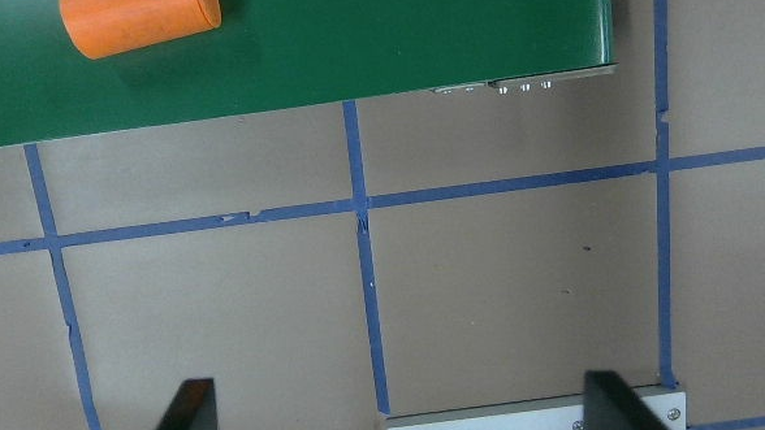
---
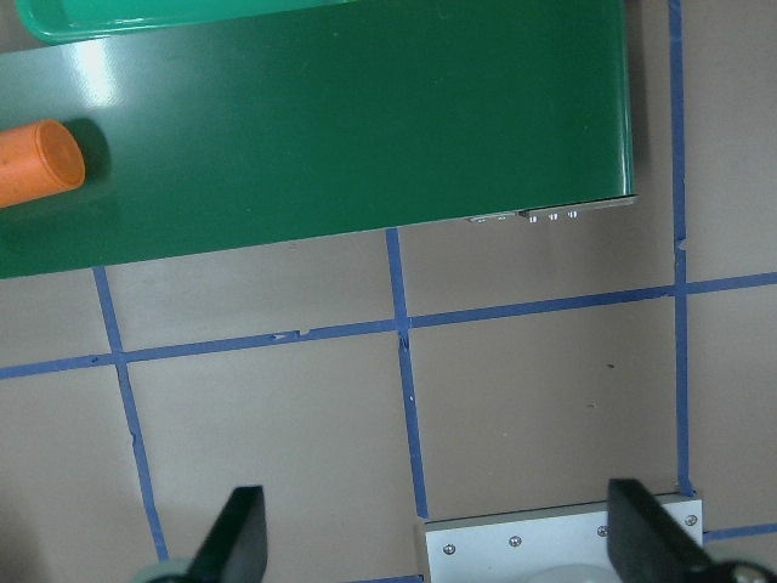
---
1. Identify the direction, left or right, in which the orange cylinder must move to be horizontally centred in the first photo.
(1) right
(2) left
1
